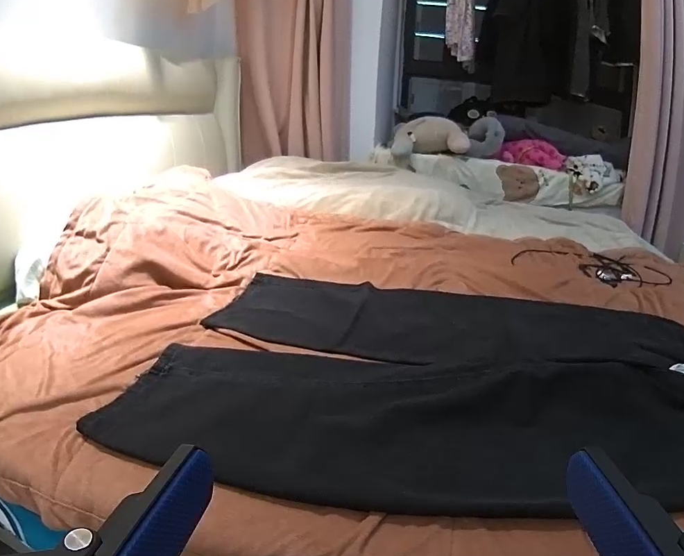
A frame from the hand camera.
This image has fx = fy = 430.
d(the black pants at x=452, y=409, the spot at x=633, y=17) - 2.173 m
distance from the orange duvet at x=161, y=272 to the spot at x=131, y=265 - 0.061 m
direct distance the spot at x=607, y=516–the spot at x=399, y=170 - 1.560 m
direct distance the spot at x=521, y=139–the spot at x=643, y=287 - 1.156 m
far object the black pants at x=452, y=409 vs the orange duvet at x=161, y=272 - the orange duvet
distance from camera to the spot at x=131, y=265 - 0.733 m
